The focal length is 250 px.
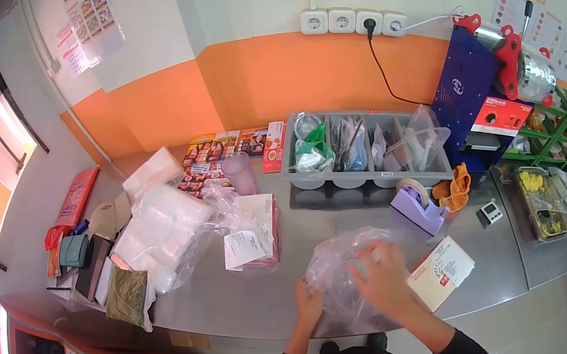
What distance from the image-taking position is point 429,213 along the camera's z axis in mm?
569

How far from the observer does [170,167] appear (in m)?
0.838

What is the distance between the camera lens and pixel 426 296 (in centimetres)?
43.5

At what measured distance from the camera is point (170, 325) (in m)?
0.620

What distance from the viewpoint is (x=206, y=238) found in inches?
27.34

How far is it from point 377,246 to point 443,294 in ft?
0.906

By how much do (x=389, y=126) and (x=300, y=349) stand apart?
2.387ft

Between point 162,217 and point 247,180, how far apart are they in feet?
1.056

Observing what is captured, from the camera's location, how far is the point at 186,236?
0.693m

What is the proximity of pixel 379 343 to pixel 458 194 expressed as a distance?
925 mm

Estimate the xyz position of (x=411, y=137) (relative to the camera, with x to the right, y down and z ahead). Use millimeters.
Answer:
(418, -141, 725)

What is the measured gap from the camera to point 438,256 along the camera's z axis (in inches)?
18.82

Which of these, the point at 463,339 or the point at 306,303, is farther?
the point at 306,303

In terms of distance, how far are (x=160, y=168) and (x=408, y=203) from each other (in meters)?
0.846

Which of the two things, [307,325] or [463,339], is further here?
[307,325]

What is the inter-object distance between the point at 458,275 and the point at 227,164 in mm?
671

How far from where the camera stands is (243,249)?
0.573 metres

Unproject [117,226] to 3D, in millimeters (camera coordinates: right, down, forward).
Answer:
(-645, 163, 767)

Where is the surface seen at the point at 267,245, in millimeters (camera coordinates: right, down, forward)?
(-43, 167, 589)

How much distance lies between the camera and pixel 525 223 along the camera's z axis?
53.5 centimetres
